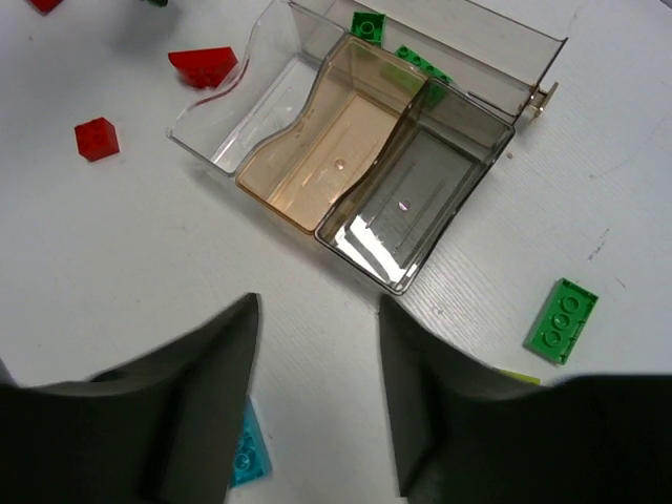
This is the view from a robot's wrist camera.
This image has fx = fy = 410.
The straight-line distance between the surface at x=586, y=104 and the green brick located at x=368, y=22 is 9 inches.
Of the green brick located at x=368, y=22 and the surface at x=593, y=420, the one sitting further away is the green brick located at x=368, y=22.
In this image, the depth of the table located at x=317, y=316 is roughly 14 inches.
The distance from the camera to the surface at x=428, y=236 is 14 inches.
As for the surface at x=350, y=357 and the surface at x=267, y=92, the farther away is the surface at x=267, y=92.
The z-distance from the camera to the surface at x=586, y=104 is 15 inches.
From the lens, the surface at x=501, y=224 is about 14 inches away.
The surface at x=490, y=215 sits 14 inches from the camera.
